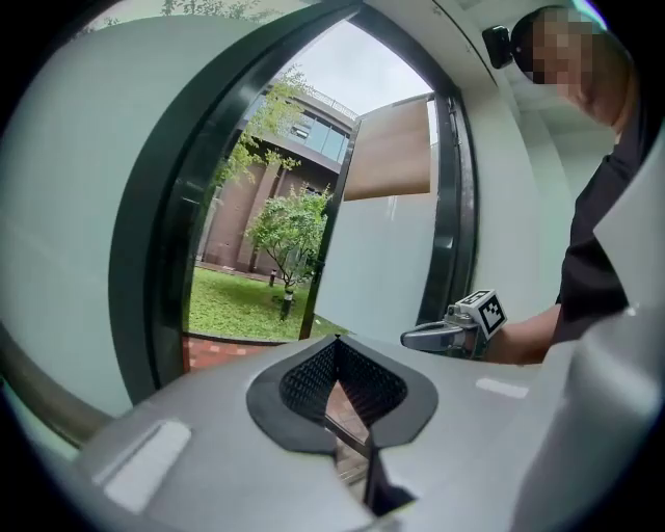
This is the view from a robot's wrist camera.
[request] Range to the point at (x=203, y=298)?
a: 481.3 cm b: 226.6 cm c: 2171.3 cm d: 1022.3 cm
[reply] b
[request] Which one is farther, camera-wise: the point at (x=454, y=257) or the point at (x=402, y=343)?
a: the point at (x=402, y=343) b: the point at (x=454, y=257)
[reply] b
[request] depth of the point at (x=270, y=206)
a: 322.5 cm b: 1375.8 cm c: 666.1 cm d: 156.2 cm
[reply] a
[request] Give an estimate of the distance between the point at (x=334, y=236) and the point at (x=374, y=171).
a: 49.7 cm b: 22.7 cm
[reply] a
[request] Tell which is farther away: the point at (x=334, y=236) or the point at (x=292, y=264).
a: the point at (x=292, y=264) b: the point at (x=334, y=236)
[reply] a
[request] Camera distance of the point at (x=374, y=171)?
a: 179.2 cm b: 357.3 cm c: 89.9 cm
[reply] c
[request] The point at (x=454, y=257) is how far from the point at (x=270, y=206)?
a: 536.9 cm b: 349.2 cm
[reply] b
